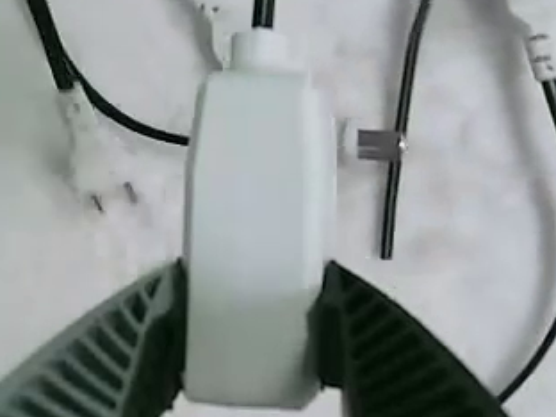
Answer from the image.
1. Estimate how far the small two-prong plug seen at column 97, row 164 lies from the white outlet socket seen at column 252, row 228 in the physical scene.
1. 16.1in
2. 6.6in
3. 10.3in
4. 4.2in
2
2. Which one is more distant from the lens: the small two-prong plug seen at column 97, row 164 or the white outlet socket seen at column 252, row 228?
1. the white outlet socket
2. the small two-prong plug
2
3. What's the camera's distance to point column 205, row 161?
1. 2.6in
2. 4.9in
2
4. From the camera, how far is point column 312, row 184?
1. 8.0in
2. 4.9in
2
